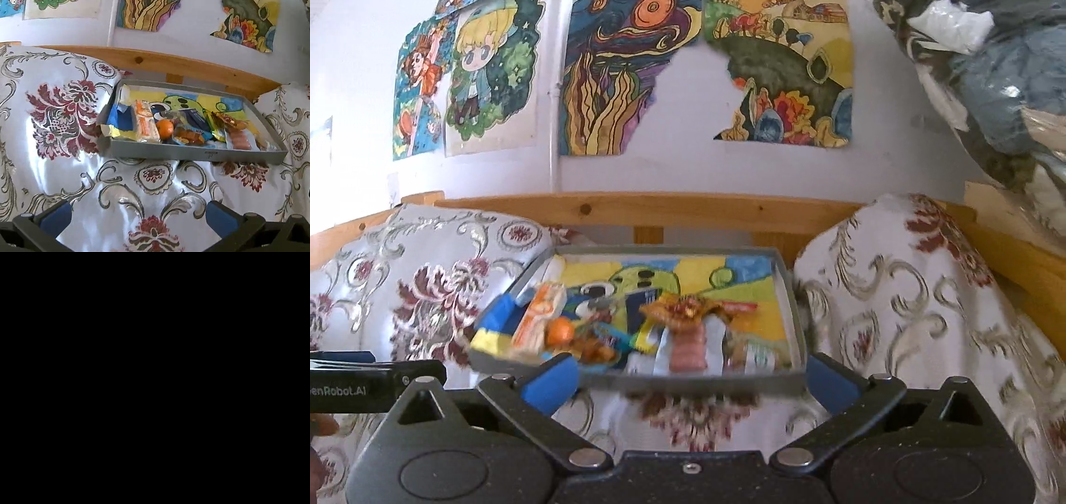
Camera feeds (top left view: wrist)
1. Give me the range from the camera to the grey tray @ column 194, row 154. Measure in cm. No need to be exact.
35 centimeters from the camera.
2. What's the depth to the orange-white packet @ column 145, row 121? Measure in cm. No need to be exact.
38 centimeters, roughly.
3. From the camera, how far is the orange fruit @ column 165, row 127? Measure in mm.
It's 379 millimeters away.
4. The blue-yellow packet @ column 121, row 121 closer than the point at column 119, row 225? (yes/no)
No.
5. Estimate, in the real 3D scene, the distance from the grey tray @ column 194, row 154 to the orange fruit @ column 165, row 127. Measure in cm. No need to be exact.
I get 7 centimeters.
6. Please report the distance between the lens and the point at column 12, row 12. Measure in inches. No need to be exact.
Roughly 20 inches from the viewpoint.
